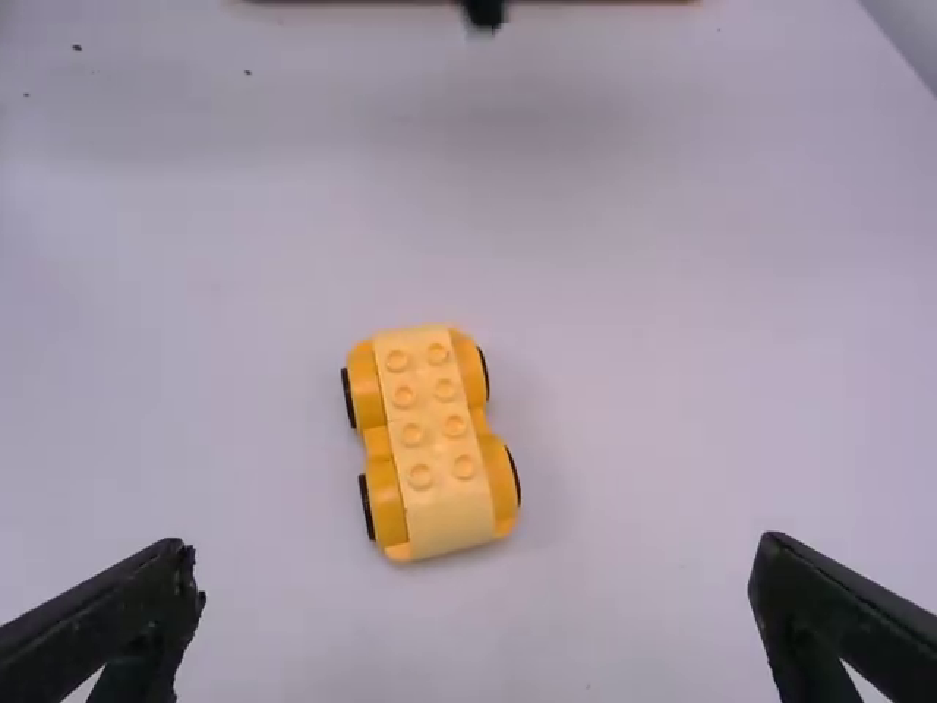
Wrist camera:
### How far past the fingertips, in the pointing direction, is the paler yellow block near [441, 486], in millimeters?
94 millimeters

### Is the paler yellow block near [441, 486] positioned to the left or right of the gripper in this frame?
left

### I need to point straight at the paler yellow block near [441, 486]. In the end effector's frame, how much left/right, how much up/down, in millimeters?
left 11 millimeters, down 58 millimeters

